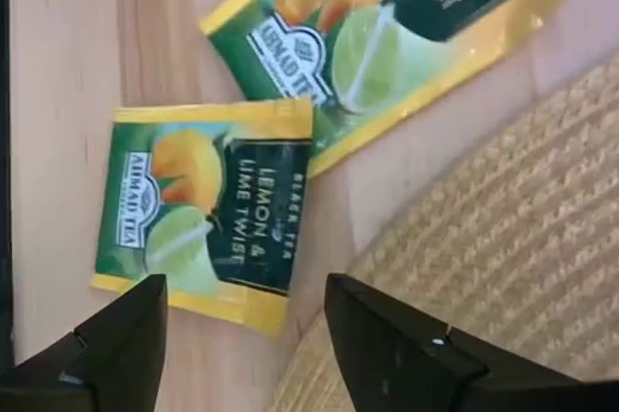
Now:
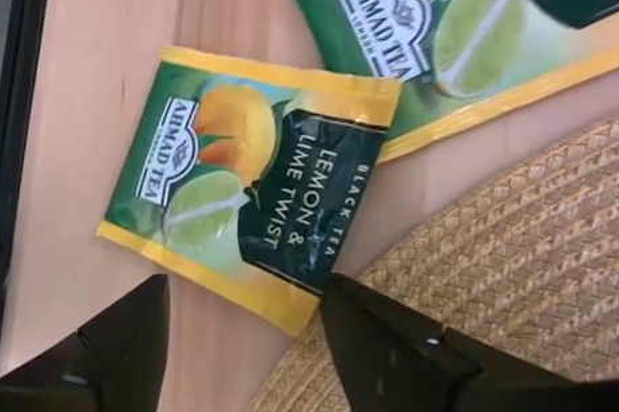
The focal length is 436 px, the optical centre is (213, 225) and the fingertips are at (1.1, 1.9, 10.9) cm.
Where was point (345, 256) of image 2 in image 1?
[299, 259]
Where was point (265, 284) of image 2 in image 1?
[241, 296]
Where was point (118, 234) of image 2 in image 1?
[109, 282]
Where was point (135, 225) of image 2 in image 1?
[122, 270]
